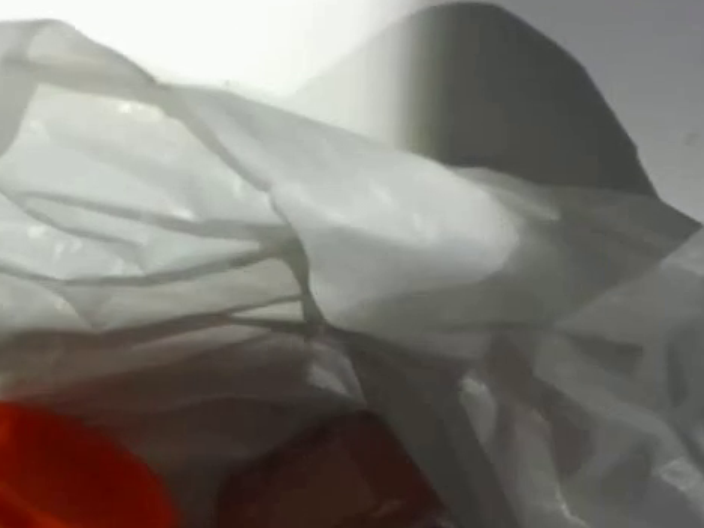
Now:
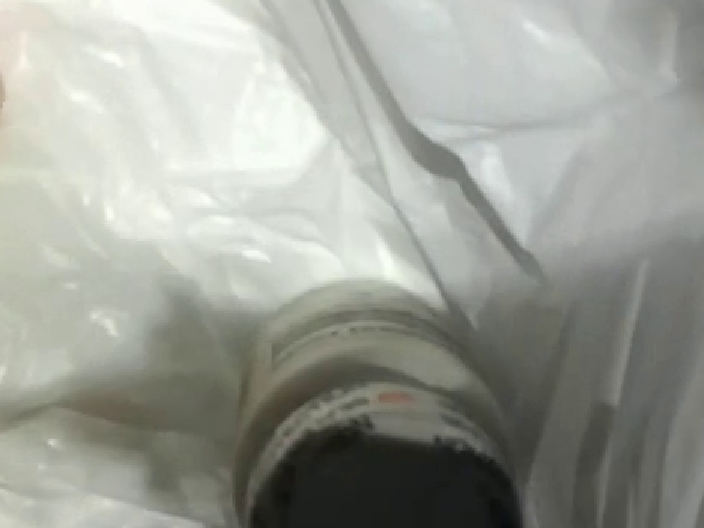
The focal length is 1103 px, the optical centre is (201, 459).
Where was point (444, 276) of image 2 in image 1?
out of view
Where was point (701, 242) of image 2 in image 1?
out of view
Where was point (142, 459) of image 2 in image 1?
out of view
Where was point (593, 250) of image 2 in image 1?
out of view
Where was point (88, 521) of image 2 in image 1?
out of view
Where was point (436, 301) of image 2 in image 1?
out of view
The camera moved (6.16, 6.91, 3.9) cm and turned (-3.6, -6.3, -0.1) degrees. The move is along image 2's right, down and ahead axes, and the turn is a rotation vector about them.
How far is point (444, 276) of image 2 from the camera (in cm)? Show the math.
In image 1: out of view, so can't triangulate
Estimated depth: about 20.9 cm
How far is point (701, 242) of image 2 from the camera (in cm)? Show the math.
In image 1: out of view, so can't triangulate
Estimated depth: about 16.8 cm
